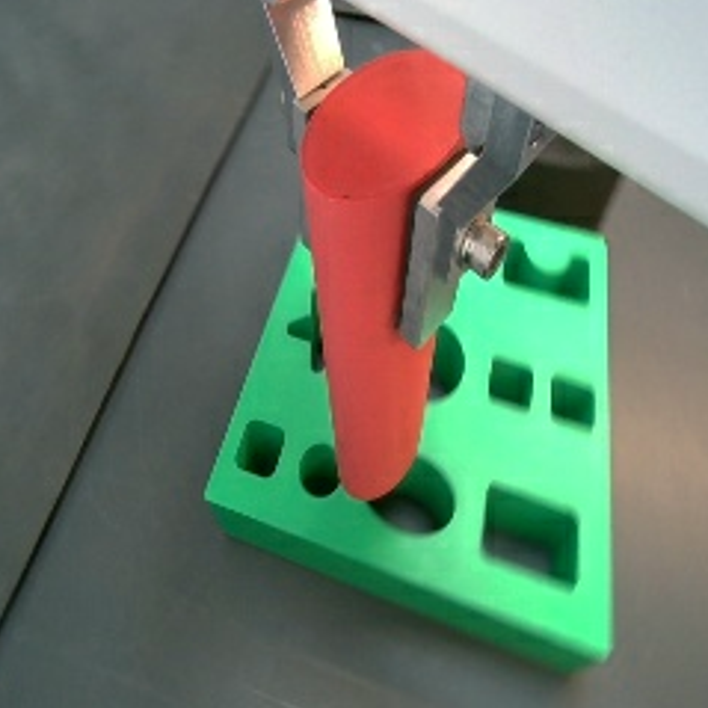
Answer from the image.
By my estimate, the surface at (182, 173) is 17.1 inches from the camera.
Out of the surface at (45, 623) and the surface at (90, 42), the one further from the camera is the surface at (90, 42).
The distance from the surface at (45, 623) to the surface at (582, 570) is 12.8 inches.
The distance between the lens and the surface at (425, 96) is 5.1 inches.
The surface at (582, 570) sits 9.9 inches from the camera.
The surface at (90, 42) and the surface at (182, 173) are 4.1 inches apart.
Ranking the surface at (28, 540) and the surface at (238, 300) by depth, the farther comes out as the surface at (238, 300).
